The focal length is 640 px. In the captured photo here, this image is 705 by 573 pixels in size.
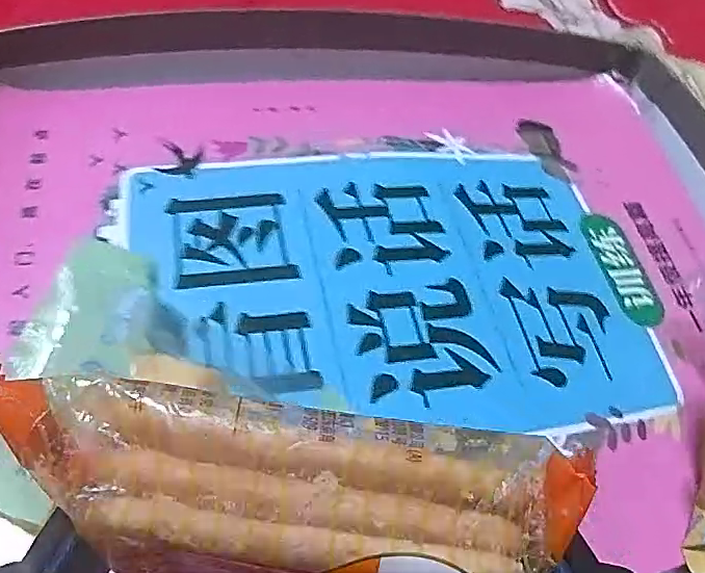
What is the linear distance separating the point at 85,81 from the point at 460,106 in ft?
0.495

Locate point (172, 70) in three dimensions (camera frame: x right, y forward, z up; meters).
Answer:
(-0.070, 0.236, 0.086)

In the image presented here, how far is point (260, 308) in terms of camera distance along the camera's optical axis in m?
0.181

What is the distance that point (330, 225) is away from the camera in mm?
205

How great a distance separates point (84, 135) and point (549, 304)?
171 millimetres

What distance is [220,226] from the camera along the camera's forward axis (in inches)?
7.83

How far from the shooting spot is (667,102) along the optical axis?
26.8cm

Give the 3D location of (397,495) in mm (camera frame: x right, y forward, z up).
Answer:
(7, 92, -31)

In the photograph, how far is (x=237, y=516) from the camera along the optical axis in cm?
8.8

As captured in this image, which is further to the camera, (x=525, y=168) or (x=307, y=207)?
(x=525, y=168)

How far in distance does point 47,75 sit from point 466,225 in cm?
16.9

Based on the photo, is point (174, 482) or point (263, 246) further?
point (263, 246)

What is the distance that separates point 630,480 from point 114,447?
142 millimetres

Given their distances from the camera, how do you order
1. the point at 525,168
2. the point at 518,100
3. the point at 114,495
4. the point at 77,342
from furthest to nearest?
the point at 518,100, the point at 525,168, the point at 77,342, the point at 114,495

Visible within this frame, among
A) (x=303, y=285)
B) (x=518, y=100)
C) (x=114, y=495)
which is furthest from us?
(x=518, y=100)

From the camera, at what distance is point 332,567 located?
88 mm

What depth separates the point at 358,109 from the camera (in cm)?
24.6

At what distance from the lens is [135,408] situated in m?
0.088

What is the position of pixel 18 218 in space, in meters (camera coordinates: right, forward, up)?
(-0.107, 0.186, 0.023)

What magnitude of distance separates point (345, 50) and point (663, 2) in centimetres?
31.5

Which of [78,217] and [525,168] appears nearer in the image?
[78,217]

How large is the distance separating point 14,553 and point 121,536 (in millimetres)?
66

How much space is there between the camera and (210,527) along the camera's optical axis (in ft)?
0.284
